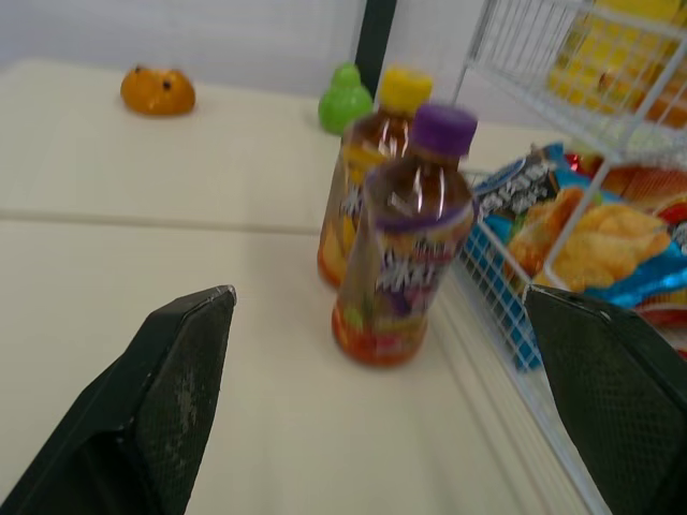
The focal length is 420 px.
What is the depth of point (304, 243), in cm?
36.0
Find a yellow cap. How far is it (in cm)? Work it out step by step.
Pixel: (406, 88)
Endpoints: (381, 85), (428, 97)
Apparent size = √((428 - 381)² + (97 - 85)²) = 49 px
Actual size ≈ 2.8 cm
Depth = focal length · actual size / apparent size = 420 · 2.8 / 49 = 24.0 cm
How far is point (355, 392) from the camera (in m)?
0.254
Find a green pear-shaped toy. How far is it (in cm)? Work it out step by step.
Pixel: (347, 101)
Endpoints: (318, 117), (361, 84)
Apparent size = √((361 - 318)² + (117 - 84)²) = 54 px
Actual size ≈ 7.0 cm
Depth = focal length · actual size / apparent size = 420 · 7.0 / 54 = 54.4 cm
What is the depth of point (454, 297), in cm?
33.9
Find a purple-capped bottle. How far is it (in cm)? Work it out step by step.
Pixel: (419, 215)
Endpoints: (360, 223), (459, 247)
Apparent size = √((459 - 360)² + (247 - 223)²) = 102 px
Actual size ≈ 5.3 cm
Depth = focal length · actual size / apparent size = 420 · 5.3 / 102 = 21.8 cm
